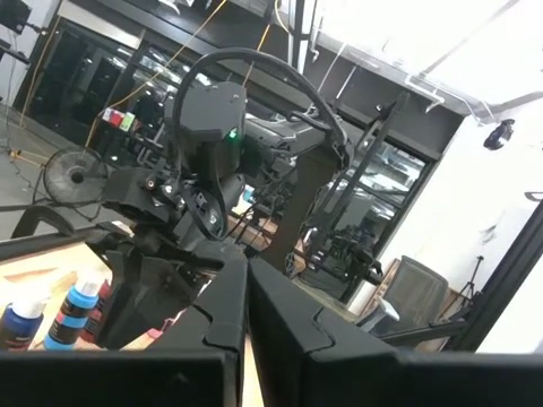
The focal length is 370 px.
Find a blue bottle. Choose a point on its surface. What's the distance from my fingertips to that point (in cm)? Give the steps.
Where the fingertips would meet: pixel (252, 271), depth ~ 11.0 cm
Blue bottle: pixel (82, 300), depth ~ 39.7 cm
Forward = object depth - fingertip depth = 39.7 - 11.0 = 28.7 cm
Right of the fingertips ~ -15.8 cm
Down from the fingertips ~ 8.2 cm
Distance = sqrt(forward**2 + right**2 + down**2) = sqrt(28.7**2 + (-15.8)**2 + 8.2**2) = 33.8 cm
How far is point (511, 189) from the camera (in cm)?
328.3
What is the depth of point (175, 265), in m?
0.29
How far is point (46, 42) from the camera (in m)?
4.23
